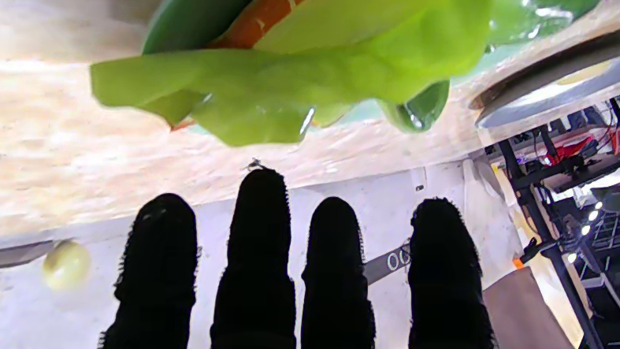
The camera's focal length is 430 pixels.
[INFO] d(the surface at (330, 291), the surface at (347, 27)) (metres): 0.073
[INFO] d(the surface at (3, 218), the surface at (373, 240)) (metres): 0.537
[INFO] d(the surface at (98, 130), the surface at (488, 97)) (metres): 0.341
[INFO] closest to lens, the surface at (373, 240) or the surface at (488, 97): surface at (488, 97)
